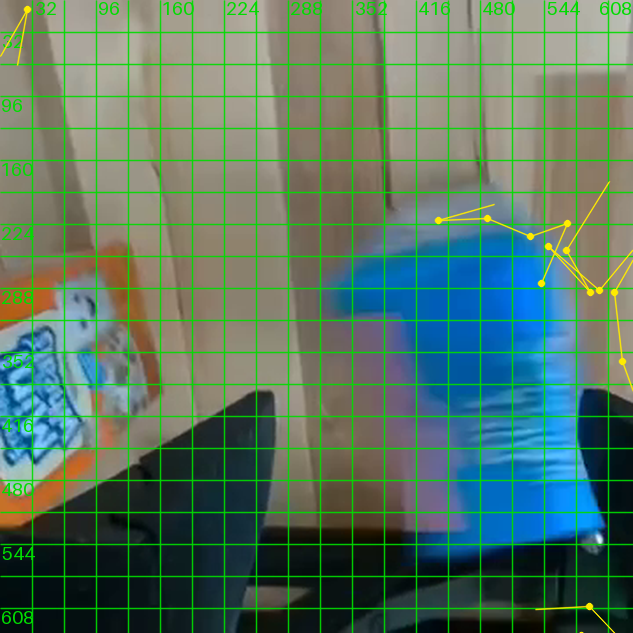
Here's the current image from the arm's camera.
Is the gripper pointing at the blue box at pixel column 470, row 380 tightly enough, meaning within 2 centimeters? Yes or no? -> yes
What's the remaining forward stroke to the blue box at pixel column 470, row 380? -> ~1.7 centimeters
